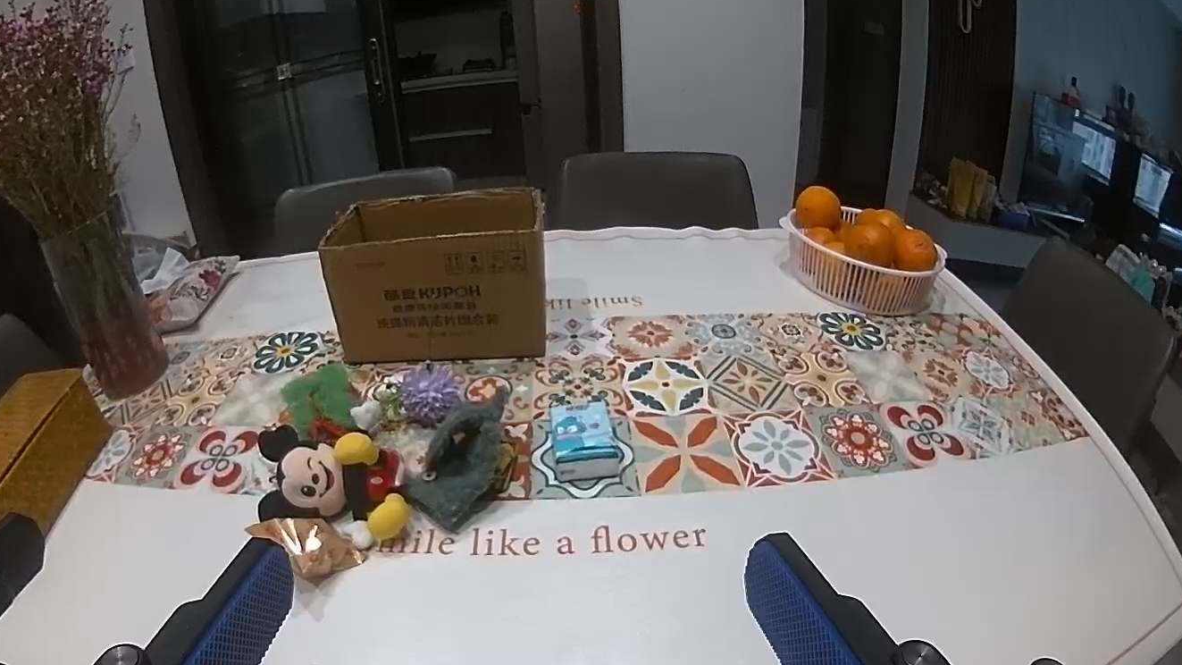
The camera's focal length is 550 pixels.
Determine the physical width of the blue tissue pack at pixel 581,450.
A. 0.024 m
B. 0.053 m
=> B. 0.053 m
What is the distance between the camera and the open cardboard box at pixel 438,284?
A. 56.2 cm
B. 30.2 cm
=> A. 56.2 cm
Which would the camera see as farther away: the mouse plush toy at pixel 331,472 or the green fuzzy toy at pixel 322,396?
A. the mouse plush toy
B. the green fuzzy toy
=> B. the green fuzzy toy
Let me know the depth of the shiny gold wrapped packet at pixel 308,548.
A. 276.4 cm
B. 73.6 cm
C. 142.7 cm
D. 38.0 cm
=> D. 38.0 cm
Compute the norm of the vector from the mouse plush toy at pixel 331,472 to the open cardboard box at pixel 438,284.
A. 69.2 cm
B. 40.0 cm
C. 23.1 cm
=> C. 23.1 cm
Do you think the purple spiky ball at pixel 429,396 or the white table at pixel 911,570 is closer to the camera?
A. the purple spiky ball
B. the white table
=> B. the white table
